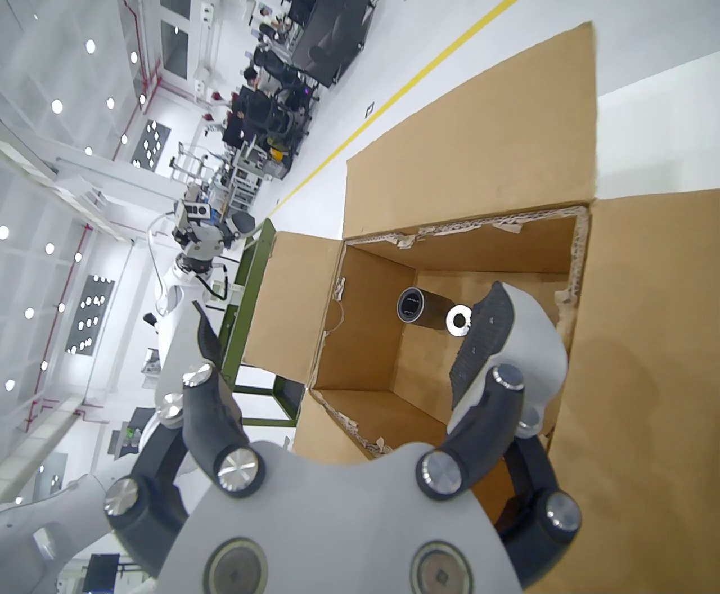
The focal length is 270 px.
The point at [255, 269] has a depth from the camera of 88.4 cm.
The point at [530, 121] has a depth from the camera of 17.8 cm.
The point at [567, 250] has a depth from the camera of 21.7 cm.
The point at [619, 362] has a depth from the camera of 12.5 cm.
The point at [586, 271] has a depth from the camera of 14.5 cm.
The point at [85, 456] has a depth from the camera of 436.0 cm.
